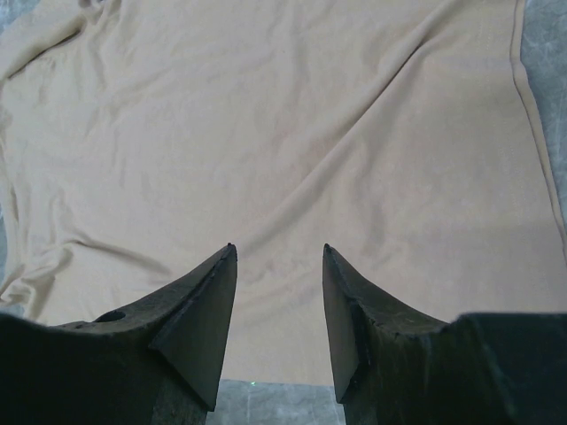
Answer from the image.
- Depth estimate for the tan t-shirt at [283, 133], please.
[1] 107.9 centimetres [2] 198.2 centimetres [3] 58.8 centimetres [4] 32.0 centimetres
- 4
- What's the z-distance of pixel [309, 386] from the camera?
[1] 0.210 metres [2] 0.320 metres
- 2
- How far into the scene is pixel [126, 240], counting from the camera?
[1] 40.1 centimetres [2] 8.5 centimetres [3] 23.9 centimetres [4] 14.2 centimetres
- 1
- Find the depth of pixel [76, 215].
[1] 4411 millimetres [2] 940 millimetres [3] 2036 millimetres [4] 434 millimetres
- 4
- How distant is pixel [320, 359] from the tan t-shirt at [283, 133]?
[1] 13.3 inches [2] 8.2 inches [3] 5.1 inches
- 2
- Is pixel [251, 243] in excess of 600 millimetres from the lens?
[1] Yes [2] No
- 2
